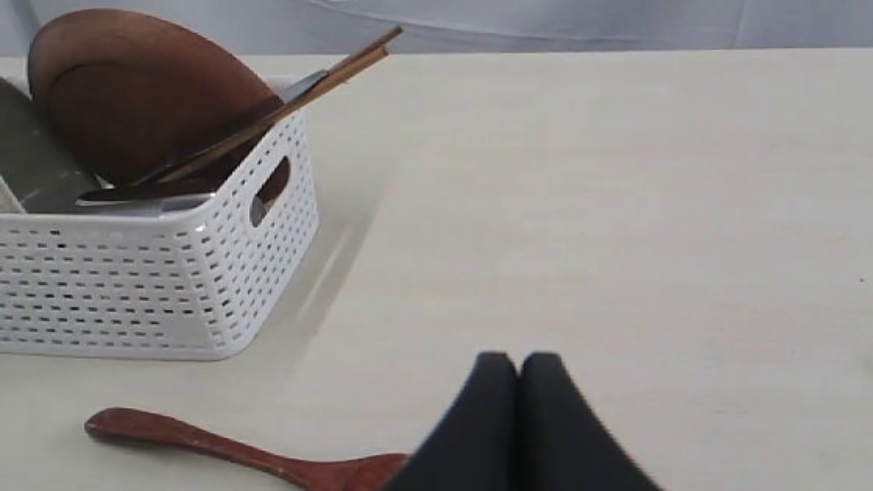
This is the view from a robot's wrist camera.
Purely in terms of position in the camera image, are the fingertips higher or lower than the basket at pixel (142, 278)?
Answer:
Lower
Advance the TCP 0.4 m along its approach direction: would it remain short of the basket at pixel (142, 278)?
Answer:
No
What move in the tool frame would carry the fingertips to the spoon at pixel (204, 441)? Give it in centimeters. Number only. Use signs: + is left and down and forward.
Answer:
(13, 14, 18)
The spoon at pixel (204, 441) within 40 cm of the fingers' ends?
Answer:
Yes
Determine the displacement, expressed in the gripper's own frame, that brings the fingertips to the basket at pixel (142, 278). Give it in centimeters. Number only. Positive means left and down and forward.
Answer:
(16, 8, 22)
